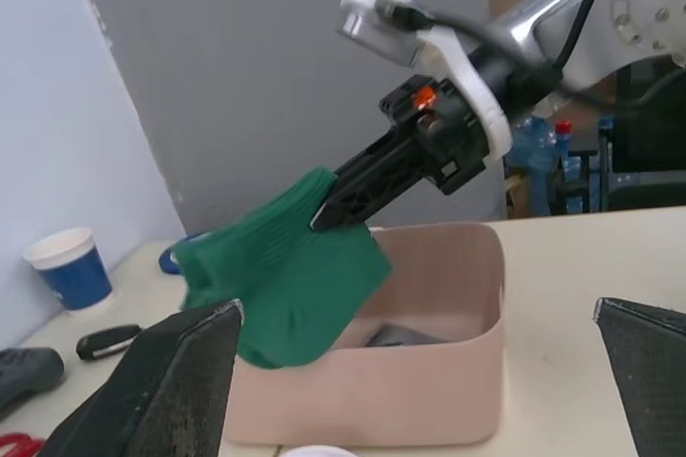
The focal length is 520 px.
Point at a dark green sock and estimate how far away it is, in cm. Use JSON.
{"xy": [303, 282], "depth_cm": 29.4}
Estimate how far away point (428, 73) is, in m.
0.265
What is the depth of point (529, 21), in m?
0.283
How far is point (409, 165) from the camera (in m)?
0.281
